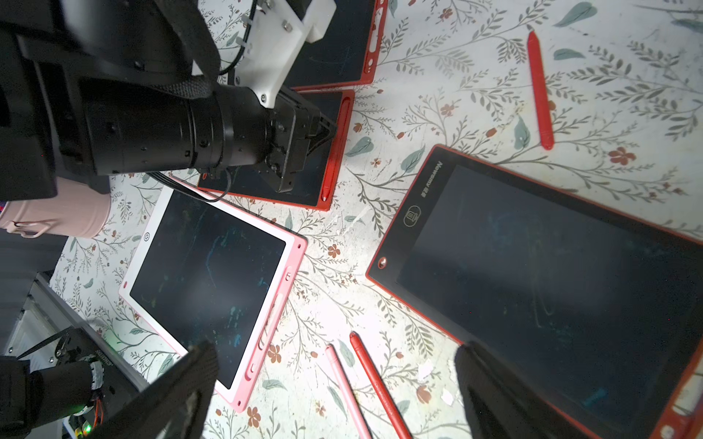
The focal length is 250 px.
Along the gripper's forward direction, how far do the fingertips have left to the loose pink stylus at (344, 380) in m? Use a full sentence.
The forward distance from the fingertips along the tool axis to the loose pink stylus at (344, 380) is 0.081 metres.
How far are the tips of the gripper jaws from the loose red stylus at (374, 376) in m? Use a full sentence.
The gap between the jaw tips and the loose red stylus at (374, 376) is about 0.157 metres.
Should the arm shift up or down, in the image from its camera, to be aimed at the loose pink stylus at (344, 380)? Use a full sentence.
To point right at the loose pink stylus at (344, 380), the image-frame shift for the gripper is down.
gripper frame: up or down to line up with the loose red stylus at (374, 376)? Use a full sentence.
For pointing at the loose red stylus at (374, 376), the required vertical shift in the gripper's frame is down.
